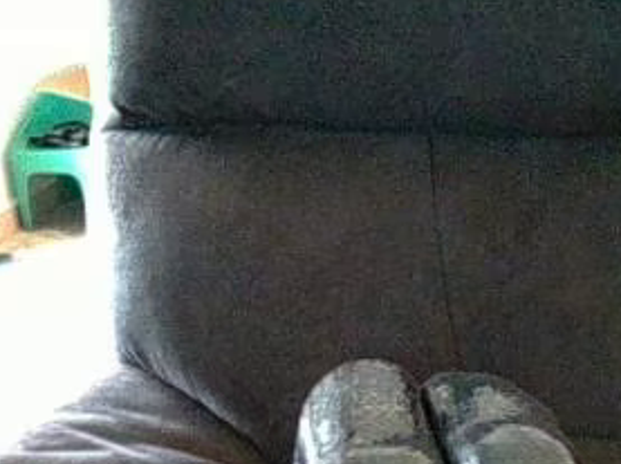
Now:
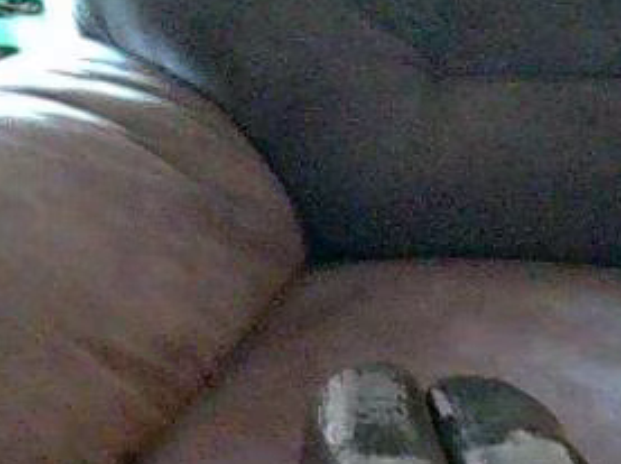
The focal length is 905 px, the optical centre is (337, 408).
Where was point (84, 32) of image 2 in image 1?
[125, 360]
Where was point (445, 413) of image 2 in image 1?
on the gripper
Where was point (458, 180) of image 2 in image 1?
out of view
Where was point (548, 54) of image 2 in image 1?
[587, 415]
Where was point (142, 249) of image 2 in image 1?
out of view
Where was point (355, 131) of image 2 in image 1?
out of view
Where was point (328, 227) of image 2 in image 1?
out of view
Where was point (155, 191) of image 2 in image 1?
out of view
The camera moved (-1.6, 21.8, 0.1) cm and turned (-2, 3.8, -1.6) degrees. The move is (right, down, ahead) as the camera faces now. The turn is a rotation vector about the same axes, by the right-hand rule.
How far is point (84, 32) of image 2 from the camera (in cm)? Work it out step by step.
Match in image 1: (125, 360)
Lens distortion: small
Without the rotation = (125, 360) rotated by (2, -3.8, 1.6) degrees = (62, 320)
Shift in y = 320 - 32 = 288 px
Pixels from centre = 320 - 408 = -88 px
Depth = (focal length × move down - pixels from centre × move ahead) / shift = (905 × 21.8 - (-88) × 0.1) / 288 = (19729 - (-8.8)) / 288 = 19737.8 / 288 = 68.5 cm
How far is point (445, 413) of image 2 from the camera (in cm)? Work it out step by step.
Match in image 1: it moves with the camera, so can't triangulate
Depth ≈ 8.4 cm
